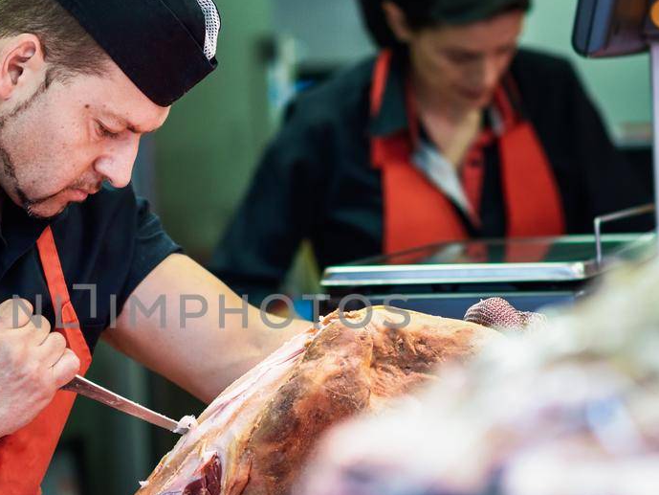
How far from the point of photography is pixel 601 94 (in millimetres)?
9096

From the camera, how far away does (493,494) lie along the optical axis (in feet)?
3.46

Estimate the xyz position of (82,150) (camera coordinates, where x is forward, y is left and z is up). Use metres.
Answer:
(2.14, 0.34, 0.13)

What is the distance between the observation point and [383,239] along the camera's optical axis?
3.68 m

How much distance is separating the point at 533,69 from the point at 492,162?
0.26 metres

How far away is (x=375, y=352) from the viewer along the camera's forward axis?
6.71ft

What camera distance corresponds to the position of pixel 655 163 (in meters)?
2.52

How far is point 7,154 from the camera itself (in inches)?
85.1

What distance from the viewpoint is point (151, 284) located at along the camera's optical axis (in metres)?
2.53

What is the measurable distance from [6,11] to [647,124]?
5888 mm

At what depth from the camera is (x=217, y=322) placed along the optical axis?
8.41ft

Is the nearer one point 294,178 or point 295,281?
point 294,178

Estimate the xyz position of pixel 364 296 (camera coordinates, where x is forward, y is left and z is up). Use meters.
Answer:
(2.45, -0.05, -0.08)

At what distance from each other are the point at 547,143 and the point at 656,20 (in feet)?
4.36

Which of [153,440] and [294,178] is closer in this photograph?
[294,178]

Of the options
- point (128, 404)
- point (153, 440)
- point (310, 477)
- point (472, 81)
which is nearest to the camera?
point (310, 477)

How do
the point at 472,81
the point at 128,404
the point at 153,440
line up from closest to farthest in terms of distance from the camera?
the point at 128,404
the point at 472,81
the point at 153,440

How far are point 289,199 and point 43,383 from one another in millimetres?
1656

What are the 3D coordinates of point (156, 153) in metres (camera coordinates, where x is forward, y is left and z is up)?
(4.95, 0.54, 0.30)

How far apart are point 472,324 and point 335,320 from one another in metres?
0.20

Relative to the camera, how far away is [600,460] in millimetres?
1040

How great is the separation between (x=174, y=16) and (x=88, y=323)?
23.3 inches

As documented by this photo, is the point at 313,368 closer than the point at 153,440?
Yes
